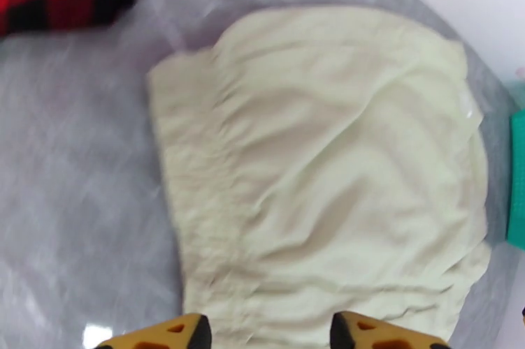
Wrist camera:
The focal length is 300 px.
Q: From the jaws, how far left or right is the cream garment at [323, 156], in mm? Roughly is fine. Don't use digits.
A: right: forty-four millimetres
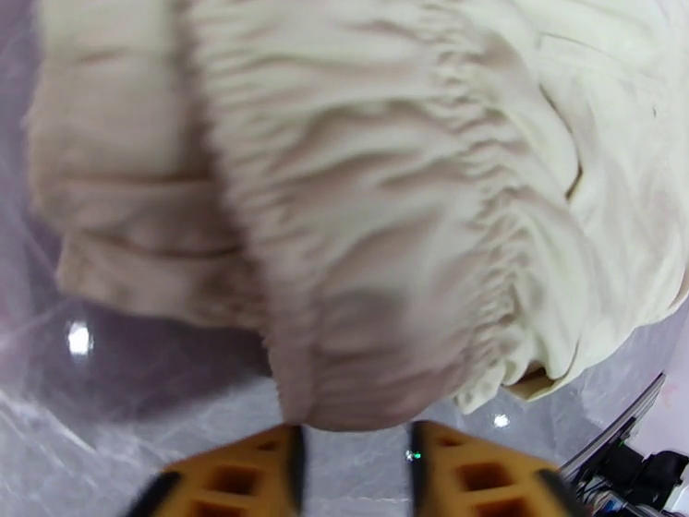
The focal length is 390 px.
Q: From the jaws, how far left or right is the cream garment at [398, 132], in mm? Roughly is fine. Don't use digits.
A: right: five millimetres
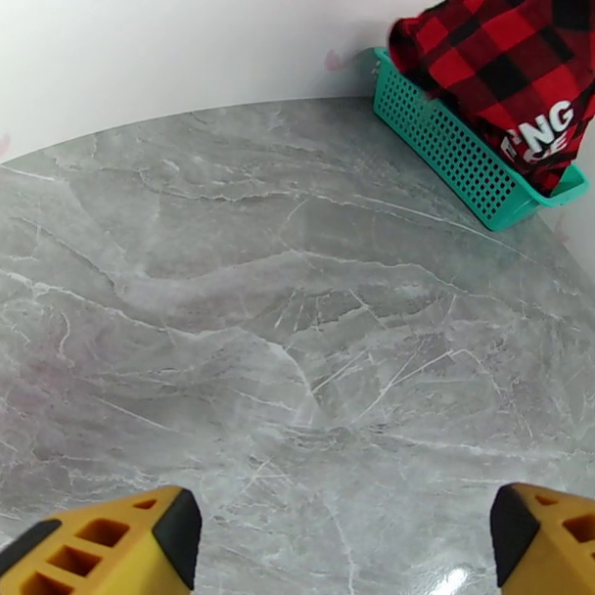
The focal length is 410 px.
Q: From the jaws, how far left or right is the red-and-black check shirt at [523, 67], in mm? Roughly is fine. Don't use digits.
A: right: one hundred eighty-three millimetres
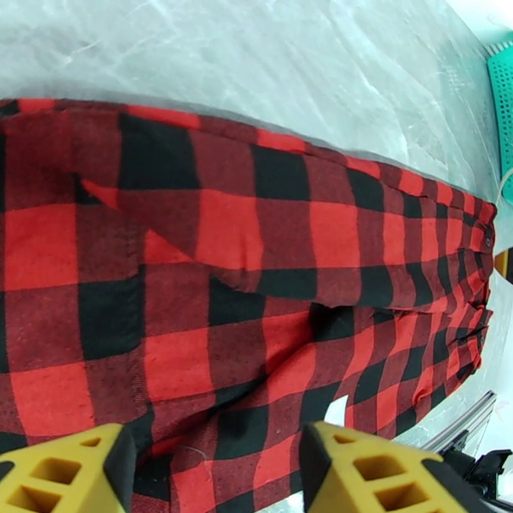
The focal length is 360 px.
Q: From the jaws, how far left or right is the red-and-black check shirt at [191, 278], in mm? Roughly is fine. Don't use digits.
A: left: seventeen millimetres
